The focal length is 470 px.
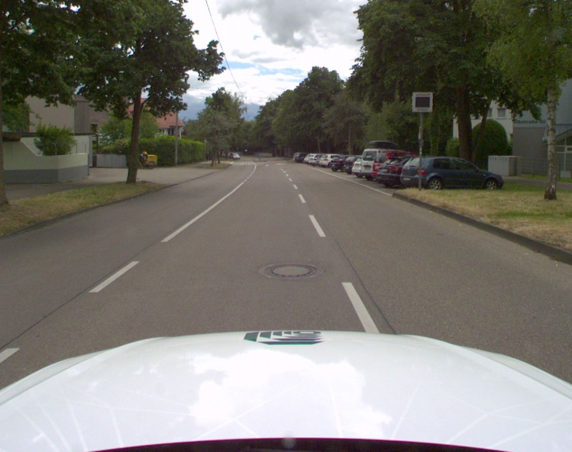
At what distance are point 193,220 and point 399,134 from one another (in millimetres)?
52578

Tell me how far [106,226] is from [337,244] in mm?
5213

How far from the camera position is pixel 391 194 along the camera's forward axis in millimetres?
16743

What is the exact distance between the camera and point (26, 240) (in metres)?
8.63

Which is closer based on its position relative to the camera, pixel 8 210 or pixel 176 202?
pixel 8 210

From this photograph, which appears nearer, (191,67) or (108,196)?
(108,196)

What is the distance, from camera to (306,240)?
321 inches

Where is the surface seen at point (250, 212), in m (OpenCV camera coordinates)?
(-0.95, -0.38, 12.10)

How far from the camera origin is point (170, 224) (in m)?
10.3

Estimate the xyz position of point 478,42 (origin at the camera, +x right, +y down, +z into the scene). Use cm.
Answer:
(843, -793, 1987)

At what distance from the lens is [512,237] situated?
8.16 meters

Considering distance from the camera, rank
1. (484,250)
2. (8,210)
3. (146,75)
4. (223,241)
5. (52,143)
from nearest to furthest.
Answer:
(484,250) → (223,241) → (8,210) → (146,75) → (52,143)

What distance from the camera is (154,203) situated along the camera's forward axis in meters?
14.5

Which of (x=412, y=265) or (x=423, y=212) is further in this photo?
(x=423, y=212)

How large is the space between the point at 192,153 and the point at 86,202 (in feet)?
159

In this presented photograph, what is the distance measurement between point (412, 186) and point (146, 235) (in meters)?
10.5

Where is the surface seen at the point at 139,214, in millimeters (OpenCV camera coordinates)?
(-3782, -334, 12063)

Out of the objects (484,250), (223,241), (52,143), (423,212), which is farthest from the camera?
(52,143)

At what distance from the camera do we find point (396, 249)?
745cm

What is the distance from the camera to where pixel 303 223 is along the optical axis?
10125 millimetres

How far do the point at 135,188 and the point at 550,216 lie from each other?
14.2 m

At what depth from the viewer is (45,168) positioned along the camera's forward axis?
20.8 metres

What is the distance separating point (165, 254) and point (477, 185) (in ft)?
48.2
